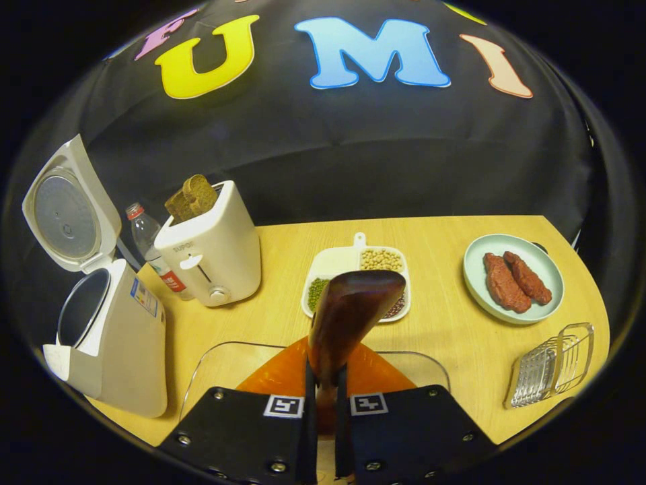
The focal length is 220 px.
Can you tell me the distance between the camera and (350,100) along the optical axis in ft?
1.302

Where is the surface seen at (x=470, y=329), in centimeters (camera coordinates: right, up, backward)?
(20.4, -13.5, -22.5)

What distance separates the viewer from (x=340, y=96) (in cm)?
39.3

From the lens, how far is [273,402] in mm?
58

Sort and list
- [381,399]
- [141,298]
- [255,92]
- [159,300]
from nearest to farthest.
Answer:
1. [381,399]
2. [141,298]
3. [159,300]
4. [255,92]

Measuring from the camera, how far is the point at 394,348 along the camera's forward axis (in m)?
0.235

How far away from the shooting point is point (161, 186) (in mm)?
519

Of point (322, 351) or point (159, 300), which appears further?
point (159, 300)

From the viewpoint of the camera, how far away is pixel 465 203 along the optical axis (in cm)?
51.7

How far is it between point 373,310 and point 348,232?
0.406m

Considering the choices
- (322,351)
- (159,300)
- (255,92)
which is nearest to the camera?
(322,351)

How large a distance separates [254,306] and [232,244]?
0.407 feet

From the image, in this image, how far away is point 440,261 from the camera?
1.133ft

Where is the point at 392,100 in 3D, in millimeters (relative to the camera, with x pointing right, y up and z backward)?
(164, 381, -387)

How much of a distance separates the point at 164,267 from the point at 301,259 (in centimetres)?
25.9

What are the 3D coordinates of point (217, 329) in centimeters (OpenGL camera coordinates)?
(-17.5, -16.1, -30.2)

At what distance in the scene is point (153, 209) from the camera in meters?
0.567

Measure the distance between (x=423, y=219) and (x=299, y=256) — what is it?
11.67 inches

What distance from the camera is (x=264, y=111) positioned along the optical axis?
0.415 m

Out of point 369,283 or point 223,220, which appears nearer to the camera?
point 369,283

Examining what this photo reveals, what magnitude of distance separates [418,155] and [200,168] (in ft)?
1.882

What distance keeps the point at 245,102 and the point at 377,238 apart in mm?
482

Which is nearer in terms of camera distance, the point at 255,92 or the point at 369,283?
the point at 369,283
